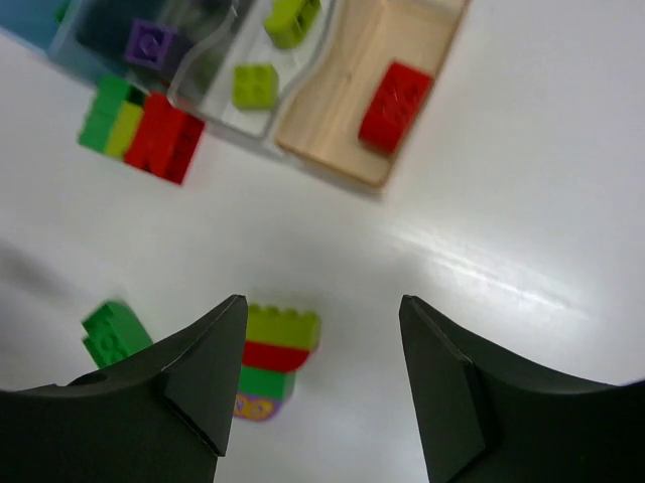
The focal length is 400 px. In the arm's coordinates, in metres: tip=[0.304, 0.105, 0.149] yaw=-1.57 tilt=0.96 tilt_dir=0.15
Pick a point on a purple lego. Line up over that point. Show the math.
Purple lego: pixel (157, 47)
Where the gripper would land: (367, 292)
Offset right in the image ≈ -0.154 m
Offset up in the image ≈ 0.188 m
Image right, in the arm's axes = (cos(yaw), sin(yaw)) = (cos(-1.57), sin(-1.57)) = (0.001, -1.000)
Image up, in the arm's axes = (-sin(yaw), cos(yaw)) = (1.000, 0.001)
Move = offset right × image right + offset up × image up = -0.154 × (0.001, -1.000) + 0.188 × (1.000, 0.001) = (0.188, 0.154) m
Target = tip + move = (0.304, 0.105) + (0.188, 0.154) = (0.492, 0.259) m
Distance to move = √(0.188² + 0.154²) = 0.243 m
Lined up before moving (within 0.02 m)? 0.243 ≥ 0.02, so no
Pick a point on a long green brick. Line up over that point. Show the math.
Long green brick: pixel (292, 329)
Where the gripper would land: (367, 292)
Offset right in the image ≈ -0.051 m
Offset up in the image ≈ -0.026 m
Image right, in the arm's axes = (cos(yaw), sin(yaw)) = (cos(-1.57), sin(-1.57)) = (0.001, -1.000)
Image up, in the arm's axes = (-sin(yaw), cos(yaw)) = (1.000, 0.001)
Move = offset right × image right + offset up × image up = -0.051 × (0.001, -1.000) + (-0.026) × (1.000, 0.001) = (-0.026, 0.051) m
Target = tip + move = (0.304, 0.105) + (-0.026, 0.051) = (0.278, 0.156) m
Distance to move = √((-0.026)² + 0.051²) = 0.057 m
Lined up before moving (within 0.02 m)? 0.057 ≥ 0.02, so no
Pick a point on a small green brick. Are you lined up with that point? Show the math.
Small green brick: pixel (260, 382)
Where the gripper would land: (367, 292)
Offset right in the image ≈ -0.075 m
Offset up in the image ≈ -0.065 m
Image right, in the arm's axes = (cos(yaw), sin(yaw)) = (cos(-1.57), sin(-1.57)) = (0.001, -1.000)
Image up, in the arm's axes = (-sin(yaw), cos(yaw)) = (1.000, 0.001)
Move = offset right × image right + offset up × image up = -0.075 × (0.001, -1.000) + (-0.065) × (1.000, 0.001) = (-0.065, 0.075) m
Target = tip + move = (0.304, 0.105) + (-0.065, 0.075) = (0.239, 0.180) m
Distance to move = √((-0.065)² + 0.075²) = 0.099 m
Lined up (within 0.02 m)? 0.099 ≥ 0.02, so no
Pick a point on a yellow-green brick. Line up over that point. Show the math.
Yellow-green brick: pixel (128, 120)
Where the gripper would land: (367, 292)
Offset right in the image ≈ -0.188 m
Offset up in the image ≈ 0.139 m
Image right, in the arm's axes = (cos(yaw), sin(yaw)) = (cos(-1.57), sin(-1.57)) = (0.001, -1.000)
Image up, in the arm's axes = (-sin(yaw), cos(yaw)) = (1.000, 0.001)
Move = offset right × image right + offset up × image up = -0.188 × (0.001, -1.000) + 0.139 × (1.000, 0.001) = (0.139, 0.188) m
Target = tip + move = (0.304, 0.105) + (0.139, 0.188) = (0.443, 0.293) m
Distance to move = √(0.139² + 0.188²) = 0.234 m
Lined up before moving (within 0.02 m)? 0.234 ≥ 0.02, so no
